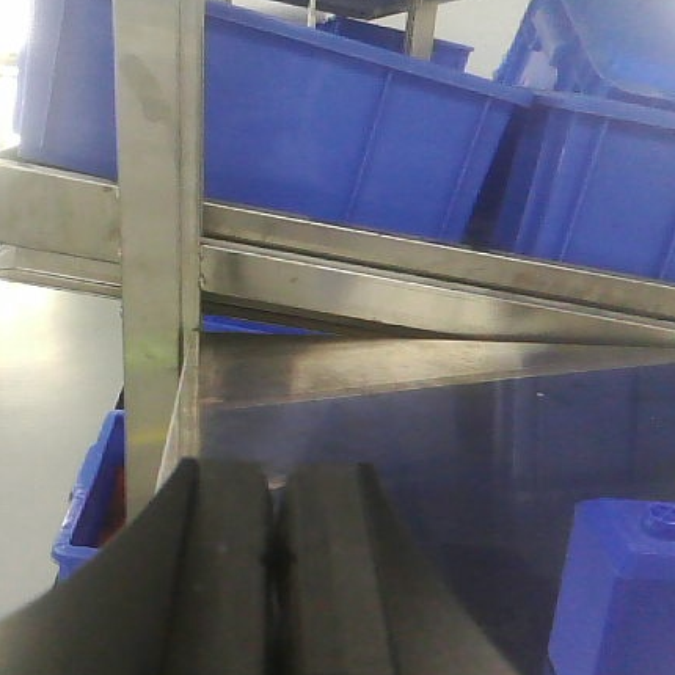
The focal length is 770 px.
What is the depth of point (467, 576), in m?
0.354
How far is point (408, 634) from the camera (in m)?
0.076
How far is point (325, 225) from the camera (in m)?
0.669
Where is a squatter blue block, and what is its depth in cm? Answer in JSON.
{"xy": [655, 594], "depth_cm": 24.8}
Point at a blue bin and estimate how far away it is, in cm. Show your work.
Position in the image: (630, 189)
Edges: (632, 271), (661, 111)
Span in pixels = sqrt((661 - 632)**2 + (271 - 111)**2) = 163 px
Real span ~ 14.4 cm
Distance = focal length * real span / span in pixels = 770 * 14.4 / 163 = 68.0 cm
